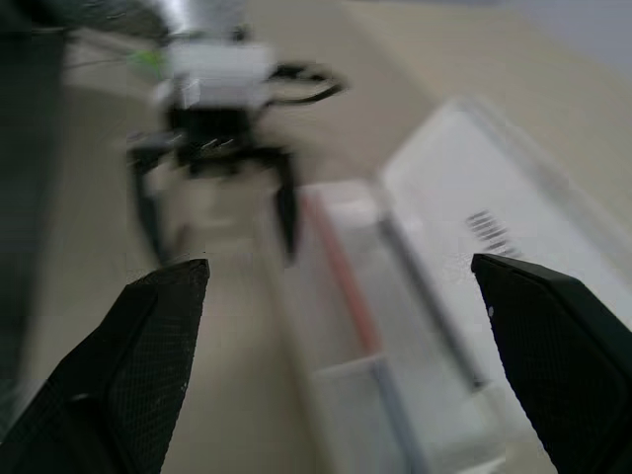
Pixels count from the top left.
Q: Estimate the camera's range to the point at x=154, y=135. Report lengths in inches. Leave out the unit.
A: 8.8
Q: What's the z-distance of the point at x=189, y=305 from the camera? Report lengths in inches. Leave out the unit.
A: 3.5
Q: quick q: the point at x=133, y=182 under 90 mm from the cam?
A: Nope.
